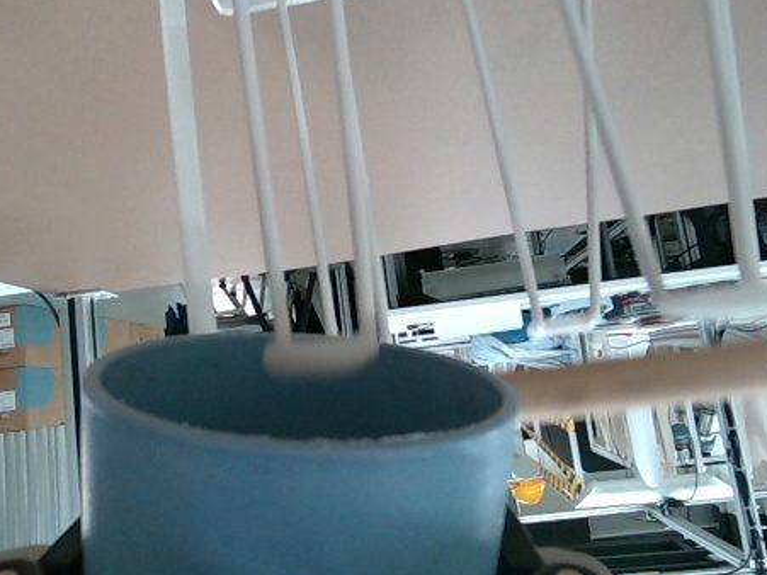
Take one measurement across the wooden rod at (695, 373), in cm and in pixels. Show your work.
Actual size ≈ 1.2 cm
Opposite edges: (693, 349), (698, 400)
Size in the image = sqrt((698 - 693)^2 + (400 - 349)^2) = 51 px
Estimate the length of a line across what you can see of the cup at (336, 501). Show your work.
Actual size ≈ 6.3 cm
Opposite edges: (84, 501), (505, 501)
Size in the image = 505 - 84 = 421 px
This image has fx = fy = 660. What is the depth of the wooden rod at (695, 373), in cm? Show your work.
Distance from the camera = focal length * actual size / size in the image = 660 * 1.2 / 51 = 15.5 cm
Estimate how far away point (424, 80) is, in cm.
37.3
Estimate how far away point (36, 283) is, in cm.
78.3
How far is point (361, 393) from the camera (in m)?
0.143
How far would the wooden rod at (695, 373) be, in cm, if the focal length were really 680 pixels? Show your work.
Distance from the camera = focal length * actual size / size in the image = 680 * 1.2 / 51 = 16.0 cm
